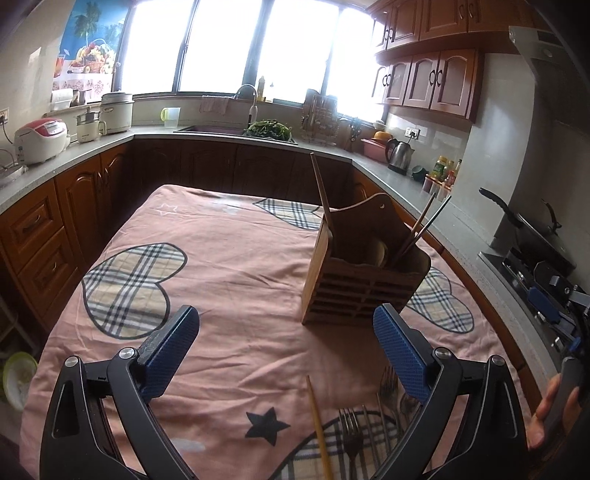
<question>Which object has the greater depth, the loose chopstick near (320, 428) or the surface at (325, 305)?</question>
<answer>The surface at (325, 305).</answer>
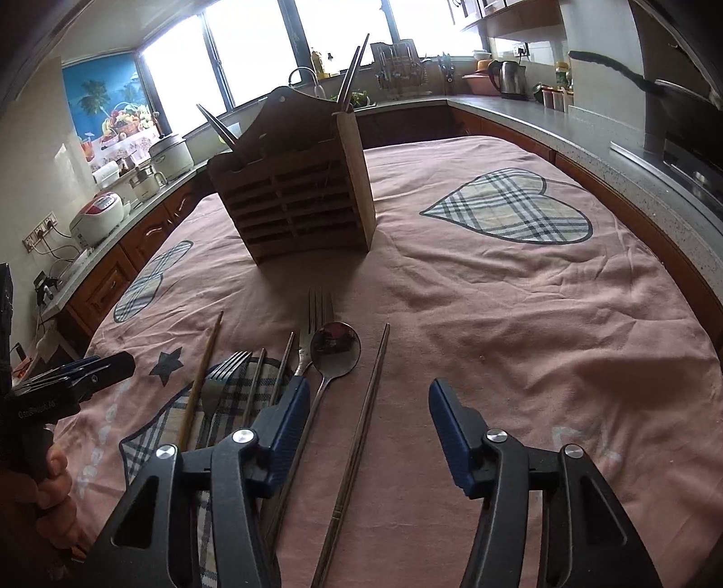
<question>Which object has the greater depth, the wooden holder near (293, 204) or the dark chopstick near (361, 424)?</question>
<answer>The wooden holder.</answer>
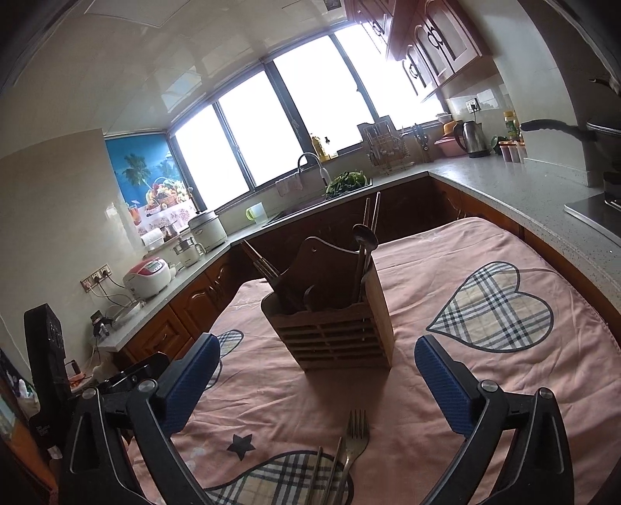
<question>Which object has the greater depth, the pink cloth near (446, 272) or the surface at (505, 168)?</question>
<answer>The surface at (505, 168).</answer>
